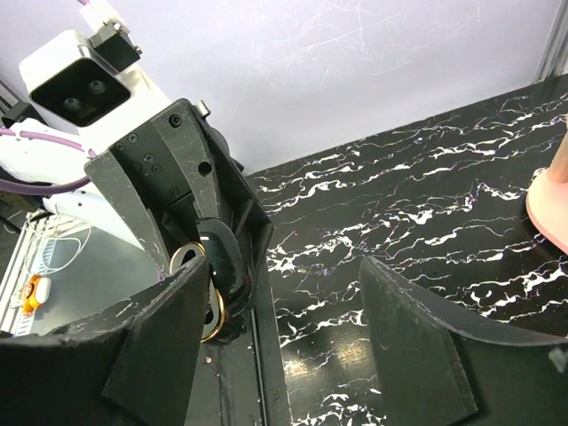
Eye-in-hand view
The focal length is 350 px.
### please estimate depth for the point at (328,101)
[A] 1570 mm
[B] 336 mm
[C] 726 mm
[C] 726 mm

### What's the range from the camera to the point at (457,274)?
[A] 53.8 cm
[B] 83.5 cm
[A] 53.8 cm

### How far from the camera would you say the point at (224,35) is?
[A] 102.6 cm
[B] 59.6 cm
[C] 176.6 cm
[B] 59.6 cm

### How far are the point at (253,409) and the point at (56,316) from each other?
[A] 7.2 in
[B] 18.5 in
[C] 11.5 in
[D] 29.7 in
[B] 18.5 in

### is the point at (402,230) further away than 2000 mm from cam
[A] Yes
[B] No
[B] No

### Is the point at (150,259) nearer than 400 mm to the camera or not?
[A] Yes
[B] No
[B] No

